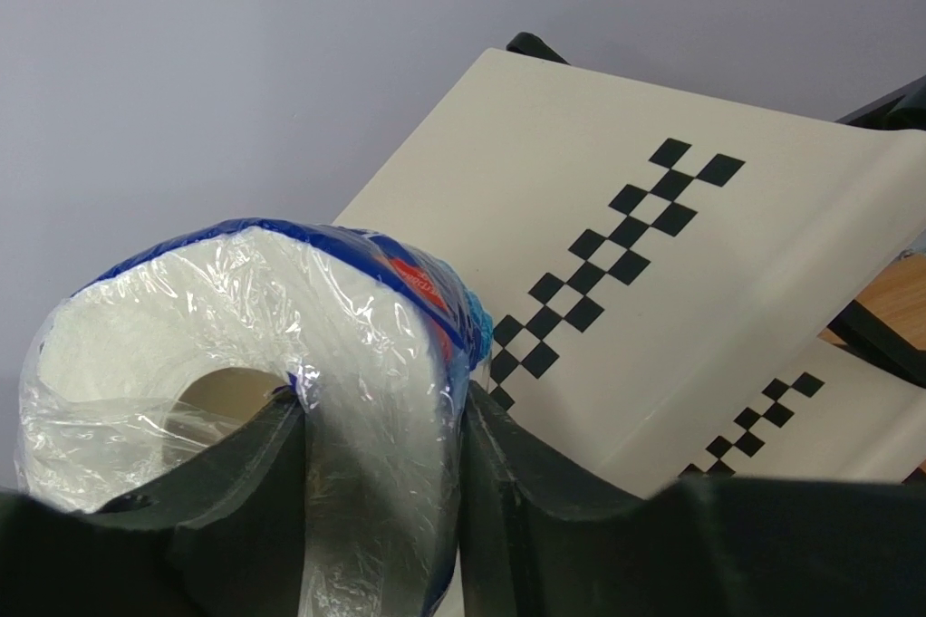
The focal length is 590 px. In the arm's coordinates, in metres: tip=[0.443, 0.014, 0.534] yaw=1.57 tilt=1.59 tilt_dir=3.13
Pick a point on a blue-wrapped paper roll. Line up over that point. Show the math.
Blue-wrapped paper roll: pixel (217, 313)
Where the gripper would land: (379, 391)
Offset right in the image: about -0.009 m
Offset up in the image: about 0.001 m
Image right, in the arm's axes = (cos(yaw), sin(yaw)) = (cos(1.57), sin(1.57)) = (0.001, 1.000)
Image up, in the arm's axes = (-sin(yaw), cos(yaw)) = (-1.000, 0.001)
Move = offset right * image right + offset up * image up = -0.009 * (0.001, 1.000) + 0.001 * (-1.000, 0.001) = (-0.001, -0.009) m
Target = tip + move = (0.443, 0.014) + (-0.001, -0.009) = (0.442, 0.005) m
Distance to move = sqrt((-0.001)^2 + (-0.009)^2) = 0.009 m
Lined up before moving (within 0.02 m)? 0.009 < 0.02, so yes
